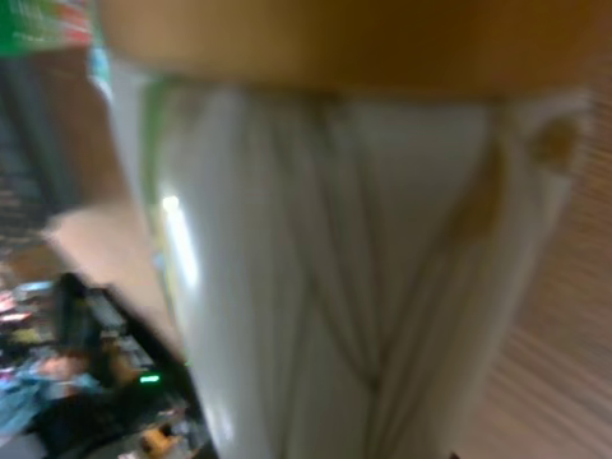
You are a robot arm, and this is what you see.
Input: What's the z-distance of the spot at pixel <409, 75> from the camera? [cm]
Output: 13.8 cm.
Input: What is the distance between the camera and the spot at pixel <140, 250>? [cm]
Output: 45.8 cm.
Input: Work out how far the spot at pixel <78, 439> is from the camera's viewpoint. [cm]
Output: 45.1 cm.
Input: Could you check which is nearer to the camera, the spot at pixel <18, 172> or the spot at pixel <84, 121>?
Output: The spot at pixel <84, 121>.
